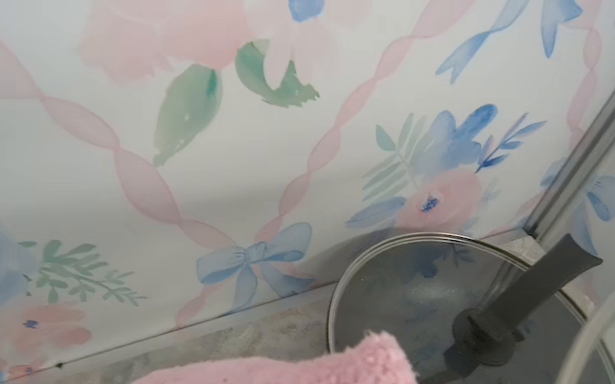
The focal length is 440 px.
What's the camera's distance to the spot at pixel [52, 136]? Roughly is fine. Tell me briefly. It's about 335mm away.
What's the camera's distance to the spot at pixel [178, 351]? Roughly is fine. Tell me briefly. It's about 486mm away.
What's the camera's distance to the spot at pixel [225, 159]? Roughly is fine. Tell me briefly. It's about 419mm away.
What's the camera's distance to the spot at pixel [451, 193]? Roughly is fine. Tell me briefly. It's about 626mm away.
What's the camera's distance to the spot at pixel [74, 167]? Roughly is fine. Tell me briefly. It's about 356mm away.
